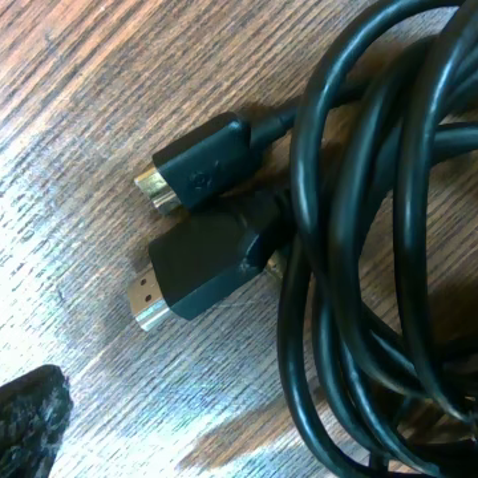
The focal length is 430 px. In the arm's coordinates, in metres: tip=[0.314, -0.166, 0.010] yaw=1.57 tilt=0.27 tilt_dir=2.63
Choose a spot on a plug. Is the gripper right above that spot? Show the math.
Plug: pixel (210, 254)
Going straight down, the gripper lands at: (261, 345)
Error right in the picture ≈ -0.013 m
Error up in the picture ≈ 0.029 m
Picture right, in the arm's axes = (cos(yaw), sin(yaw)) = (cos(1.57), sin(1.57)) = (0.001, 1.000)
Picture up, in the arm's axes = (-sin(yaw), cos(yaw)) = (-1.000, 0.001)
Move = error right × picture right + error up × picture up = -0.013 × (0.001, 1.000) + 0.029 × (-1.000, 0.001) = (-0.029, -0.013) m
Target = tip + move = (0.314, -0.166) + (-0.029, -0.013) = (0.285, -0.179) m
Length of the move = √((-0.029)² + (-0.013)²) = 0.032 m
Lined up (within 0.02 m)? 0.032 ≥ 0.02, so no
